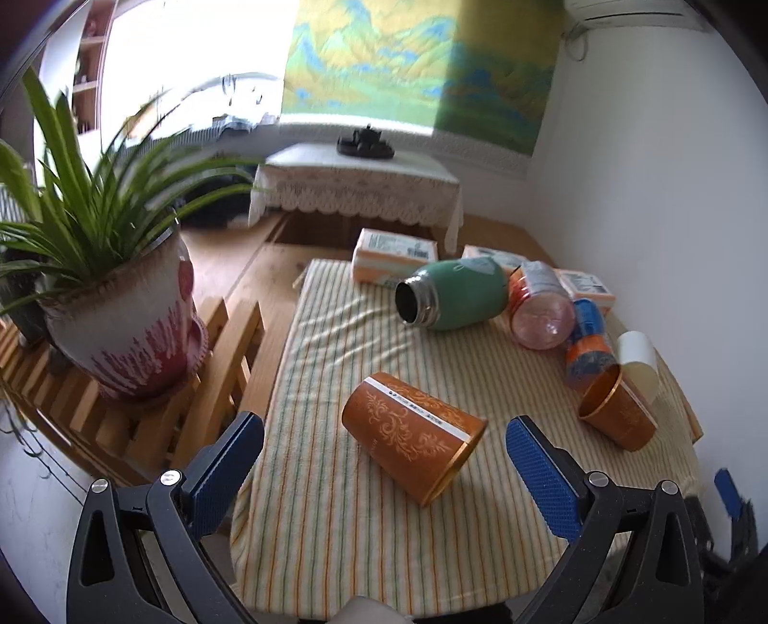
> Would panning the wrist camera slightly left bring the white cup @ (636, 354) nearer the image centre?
no
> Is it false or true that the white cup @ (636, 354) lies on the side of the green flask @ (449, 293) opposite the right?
false
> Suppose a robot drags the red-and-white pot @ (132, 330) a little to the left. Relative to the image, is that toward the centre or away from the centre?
away from the centre
